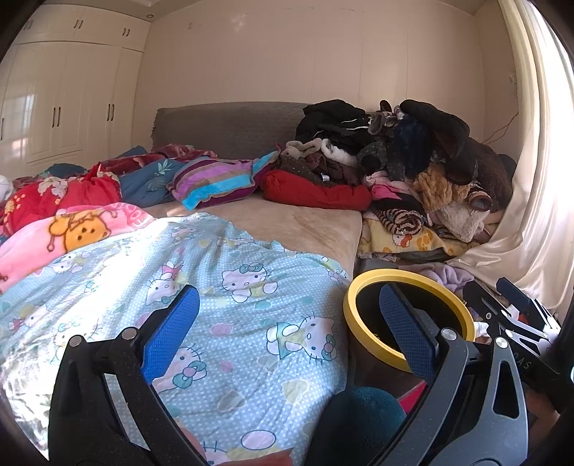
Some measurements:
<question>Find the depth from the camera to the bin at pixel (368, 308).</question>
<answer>Looks like 43.8 cm.</answer>
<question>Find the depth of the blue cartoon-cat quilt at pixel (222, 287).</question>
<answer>Looks like 39.9 cm.</answer>
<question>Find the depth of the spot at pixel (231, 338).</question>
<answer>Looks like 27.8 cm.</answer>
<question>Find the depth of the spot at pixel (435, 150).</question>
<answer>Looks like 82.3 cm.</answer>
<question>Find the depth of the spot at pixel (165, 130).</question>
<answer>Looks like 185.6 cm.</answer>
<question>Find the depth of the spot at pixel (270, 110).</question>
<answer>Looks like 160.0 cm.</answer>
